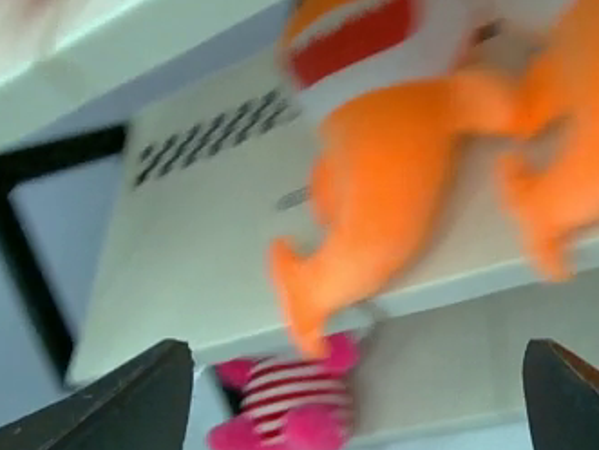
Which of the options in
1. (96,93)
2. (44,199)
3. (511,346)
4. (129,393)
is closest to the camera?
(129,393)

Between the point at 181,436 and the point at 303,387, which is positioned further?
the point at 303,387

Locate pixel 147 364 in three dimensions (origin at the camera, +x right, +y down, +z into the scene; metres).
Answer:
(-0.026, 0.024, 0.124)

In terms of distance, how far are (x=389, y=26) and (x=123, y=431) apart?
0.944 ft

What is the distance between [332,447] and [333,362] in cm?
6.5

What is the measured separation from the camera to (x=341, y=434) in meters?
0.555

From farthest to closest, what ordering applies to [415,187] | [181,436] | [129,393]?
[415,187]
[181,436]
[129,393]

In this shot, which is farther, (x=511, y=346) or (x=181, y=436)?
(x=511, y=346)

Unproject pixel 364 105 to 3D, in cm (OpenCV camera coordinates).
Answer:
(3.3, -5.8, 35.0)

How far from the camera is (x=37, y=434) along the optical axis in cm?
9.5

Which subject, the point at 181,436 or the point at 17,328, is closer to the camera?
the point at 181,436

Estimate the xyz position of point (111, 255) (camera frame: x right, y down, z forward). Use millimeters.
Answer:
(-139, 24, 545)

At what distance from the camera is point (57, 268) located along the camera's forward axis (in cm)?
72.9

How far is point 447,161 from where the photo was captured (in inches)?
14.18

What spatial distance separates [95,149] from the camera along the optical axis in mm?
596

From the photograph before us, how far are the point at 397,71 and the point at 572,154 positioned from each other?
3.88 inches

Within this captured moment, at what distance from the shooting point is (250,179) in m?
0.492

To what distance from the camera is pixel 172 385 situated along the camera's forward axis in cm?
13.5

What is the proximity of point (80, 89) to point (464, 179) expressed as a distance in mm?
204

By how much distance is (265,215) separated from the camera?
462mm

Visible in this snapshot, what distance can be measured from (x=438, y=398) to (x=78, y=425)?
1.606ft

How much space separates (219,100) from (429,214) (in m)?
0.257

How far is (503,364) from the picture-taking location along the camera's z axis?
532mm
